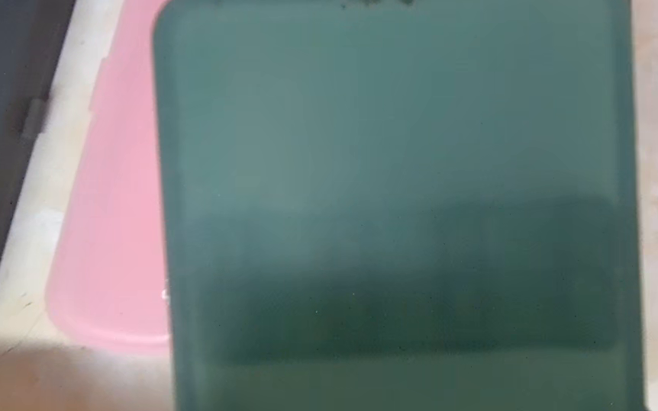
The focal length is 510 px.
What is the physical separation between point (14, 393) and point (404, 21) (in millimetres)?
284

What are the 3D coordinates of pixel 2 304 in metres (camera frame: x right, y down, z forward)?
(-0.155, 0.043, 0.283)

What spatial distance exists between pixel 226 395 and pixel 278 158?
0.098 ft

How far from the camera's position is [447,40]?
0.209 feet

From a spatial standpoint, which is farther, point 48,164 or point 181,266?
point 48,164

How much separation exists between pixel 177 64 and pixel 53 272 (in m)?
0.23

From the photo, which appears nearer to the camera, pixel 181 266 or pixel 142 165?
pixel 181 266

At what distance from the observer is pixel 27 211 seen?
0.936 feet

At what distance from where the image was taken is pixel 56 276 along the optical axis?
263mm

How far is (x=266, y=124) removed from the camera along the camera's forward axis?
0.07 meters

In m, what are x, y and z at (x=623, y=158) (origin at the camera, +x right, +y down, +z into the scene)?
(0.039, -0.006, 0.062)

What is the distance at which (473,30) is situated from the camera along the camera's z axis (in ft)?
0.21

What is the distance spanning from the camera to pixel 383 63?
0.214 ft

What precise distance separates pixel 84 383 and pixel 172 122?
242mm

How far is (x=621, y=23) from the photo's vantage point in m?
0.06

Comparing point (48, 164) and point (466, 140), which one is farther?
point (48, 164)

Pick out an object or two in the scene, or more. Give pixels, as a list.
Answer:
- dark green case [395,221]

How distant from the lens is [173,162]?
71 mm
